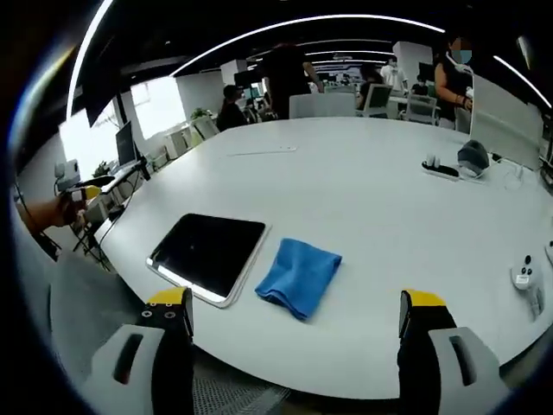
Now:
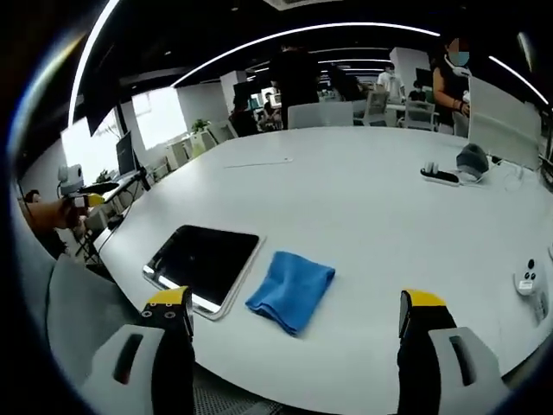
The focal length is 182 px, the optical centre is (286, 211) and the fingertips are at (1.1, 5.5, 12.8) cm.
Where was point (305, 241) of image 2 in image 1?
[310, 229]
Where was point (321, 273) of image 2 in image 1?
[328, 260]
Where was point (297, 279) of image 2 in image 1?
[305, 265]
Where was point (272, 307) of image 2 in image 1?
[282, 293]
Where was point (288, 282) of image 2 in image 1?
[296, 268]
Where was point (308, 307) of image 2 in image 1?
[316, 293]
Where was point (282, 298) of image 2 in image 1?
[292, 284]
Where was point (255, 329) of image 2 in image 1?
[264, 316]
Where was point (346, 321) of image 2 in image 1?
[352, 307]
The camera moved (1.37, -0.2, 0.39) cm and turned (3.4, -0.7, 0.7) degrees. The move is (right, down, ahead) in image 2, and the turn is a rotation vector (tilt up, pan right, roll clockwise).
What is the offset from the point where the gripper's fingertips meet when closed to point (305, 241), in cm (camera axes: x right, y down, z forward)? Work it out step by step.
Match in image 1: (310, 229)
Lens distortion: small
Without the rotation = (310, 229) rotated by (-3.4, 0.7, -0.7) degrees = (313, 240)
Disparity in x = 313 - 305 = 8 px, too small to triangulate
Depth ≈ 28.8 cm
Right of the camera ≈ 3.1 cm
Down from the camera ≈ 4.9 cm
Offset = (right, down, depth) - fingertips = (3.1, 4.9, 28.8) - (1.1, 5.5, 12.8) = (2.0, -0.6, 16.0) cm
Between the fingers? no
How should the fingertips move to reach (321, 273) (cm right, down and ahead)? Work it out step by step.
Match in image 1: (328, 260)
Lens distortion: small
Without the rotation = (328, 260) rotated by (-3.4, 0.7, -0.7) degrees = (332, 271)
Disparity in x = 332 - 321 = 11 px
Pixels from centre = 332 - 286 = 46 px
Depth = (focal length * move right - pixels from centre * move ahead) / disparity = (182 * 1.37 - 46 * 0.39) / 11 = (249.34 - 17.94) / 11 = 231.4 / 11 = 21.0 cm
Right of the camera ≈ 4.3 cm
Down from the camera ≈ 7.6 cm
Offset = (right, down, depth) - fingertips = (4.3, 7.6, 21.0) - (1.1, 5.5, 12.8) = (3.2, 2.1, 8.2) cm
Between the fingers? no
